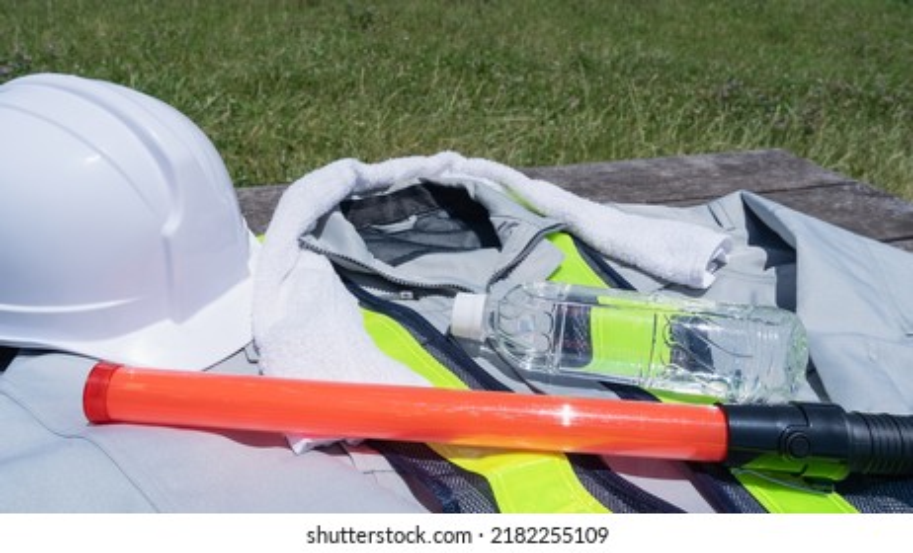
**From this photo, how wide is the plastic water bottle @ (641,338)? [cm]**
5.5 centimetres

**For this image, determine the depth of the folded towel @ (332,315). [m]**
0.931 metres

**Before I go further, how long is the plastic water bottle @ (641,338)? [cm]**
22.3 centimetres

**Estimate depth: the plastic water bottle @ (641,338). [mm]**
967 millimetres

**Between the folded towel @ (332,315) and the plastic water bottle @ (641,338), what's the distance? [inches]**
7.7 inches

